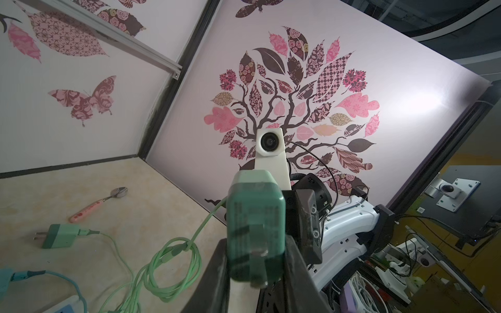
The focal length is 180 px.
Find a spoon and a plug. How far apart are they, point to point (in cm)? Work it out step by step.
Spoon: pixel (117, 192), depth ≈ 56.4 cm
Plug: pixel (61, 234), depth ≈ 36.3 cm
Gap across the image ≈ 5.2 cm
Depth gap = 56.4 - 36.3 = 20.1 cm
Distance = √(gap across the image² + depth gap²) = √(5.2² + 20.1²) = 20.8 cm
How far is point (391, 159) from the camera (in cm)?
69.5
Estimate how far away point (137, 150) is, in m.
0.86
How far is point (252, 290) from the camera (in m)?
0.55
